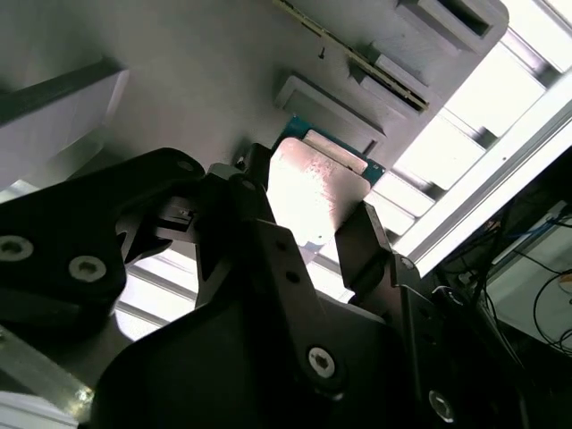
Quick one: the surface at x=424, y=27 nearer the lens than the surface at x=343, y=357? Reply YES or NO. NO.
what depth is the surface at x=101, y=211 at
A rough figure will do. 80 millimetres.
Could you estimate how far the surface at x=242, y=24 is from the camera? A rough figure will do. 160 millimetres.
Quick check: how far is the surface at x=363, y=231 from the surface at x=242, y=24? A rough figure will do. 107 millimetres.
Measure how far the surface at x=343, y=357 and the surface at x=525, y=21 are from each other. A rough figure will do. 181 millimetres.
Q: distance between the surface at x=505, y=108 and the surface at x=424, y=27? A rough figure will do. 66 millimetres.
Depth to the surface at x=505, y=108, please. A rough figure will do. 185 millimetres.
